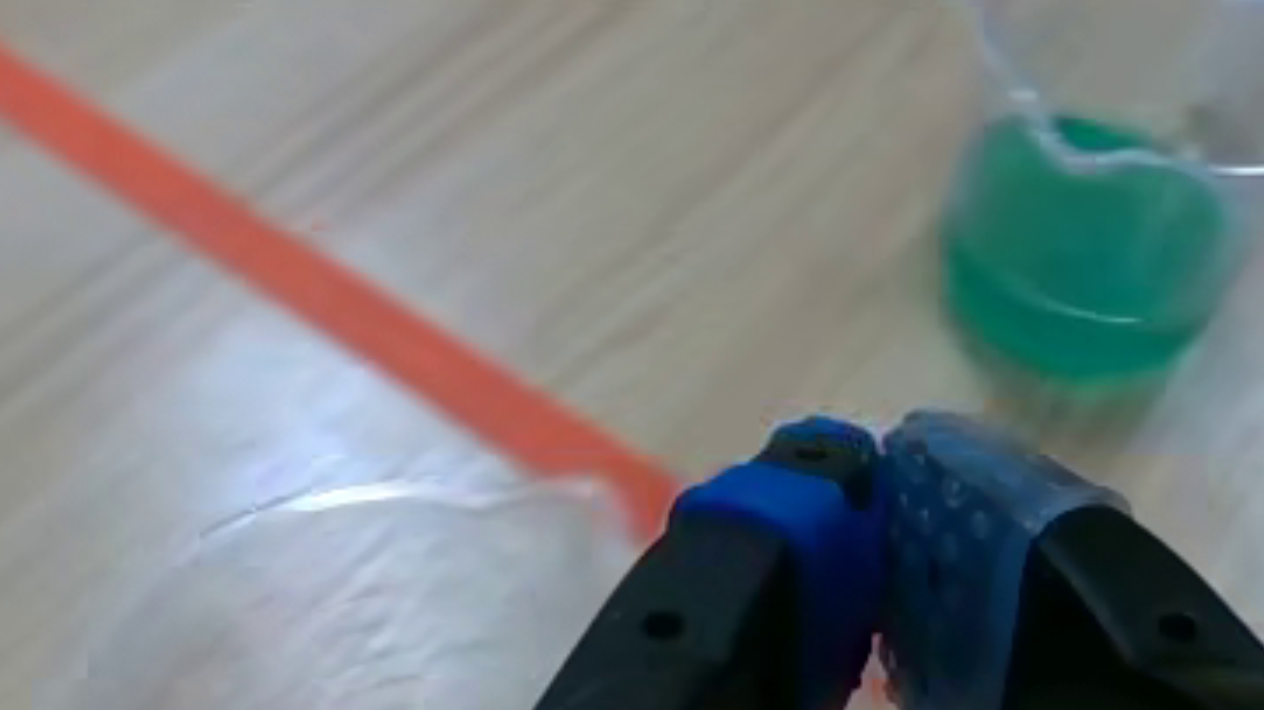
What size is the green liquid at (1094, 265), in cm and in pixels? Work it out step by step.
Physical span ≈ 6.9 cm
Opposite edges: (945, 220), (1216, 303)
Span in the image = √((1216 − 945)² + (303 − 220)²) = 283 px
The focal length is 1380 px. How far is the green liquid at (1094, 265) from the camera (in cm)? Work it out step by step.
Distance from the camera = focal length × physical span ÷ span in the image = 1380 × 6.9 ÷ 283 = 33.6 cm
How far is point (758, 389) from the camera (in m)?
0.34
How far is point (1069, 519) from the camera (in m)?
0.10
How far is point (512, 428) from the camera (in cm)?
32.9
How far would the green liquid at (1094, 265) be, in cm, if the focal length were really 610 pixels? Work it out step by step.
Distance from the camera = focal length × physical span ÷ span in the image = 610 × 6.9 ÷ 283 = 14.9 cm
